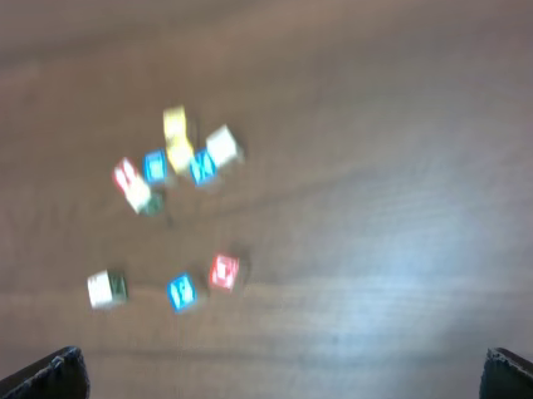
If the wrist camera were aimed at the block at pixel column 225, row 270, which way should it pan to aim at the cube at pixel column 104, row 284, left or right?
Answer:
left
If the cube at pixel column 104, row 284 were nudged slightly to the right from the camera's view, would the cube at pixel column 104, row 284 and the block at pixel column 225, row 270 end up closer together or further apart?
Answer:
closer together
